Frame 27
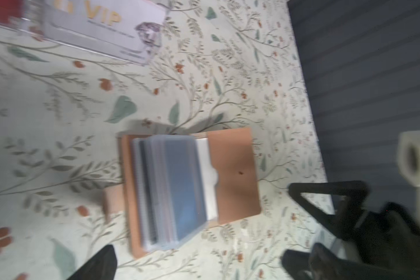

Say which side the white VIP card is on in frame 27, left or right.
left
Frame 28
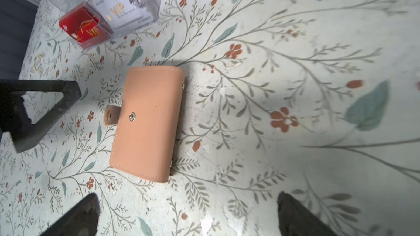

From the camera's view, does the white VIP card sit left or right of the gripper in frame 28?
left
